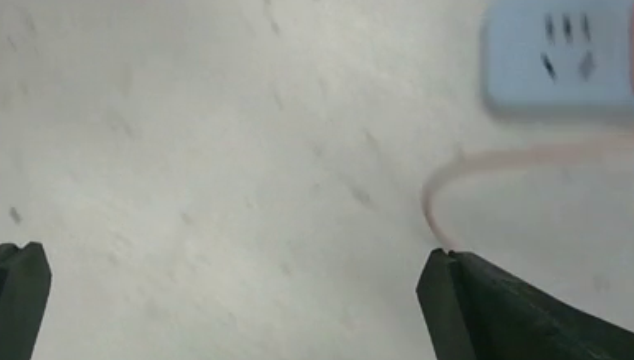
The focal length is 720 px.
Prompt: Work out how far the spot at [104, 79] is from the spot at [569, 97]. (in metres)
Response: 0.200 metres

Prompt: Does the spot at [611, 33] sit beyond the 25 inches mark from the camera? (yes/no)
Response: No

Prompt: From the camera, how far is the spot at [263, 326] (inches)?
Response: 12.4 inches

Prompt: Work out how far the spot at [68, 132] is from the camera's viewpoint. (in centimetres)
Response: 32.6 centimetres

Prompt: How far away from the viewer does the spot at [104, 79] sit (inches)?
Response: 12.8 inches

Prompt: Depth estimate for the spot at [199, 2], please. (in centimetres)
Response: 32.1 centimetres

